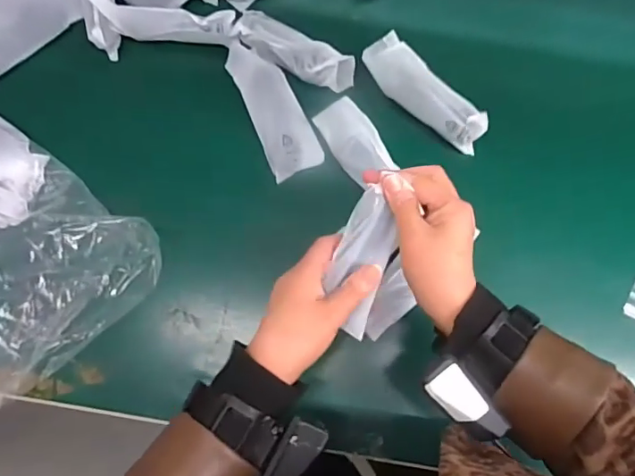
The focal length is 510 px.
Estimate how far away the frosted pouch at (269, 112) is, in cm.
54.8
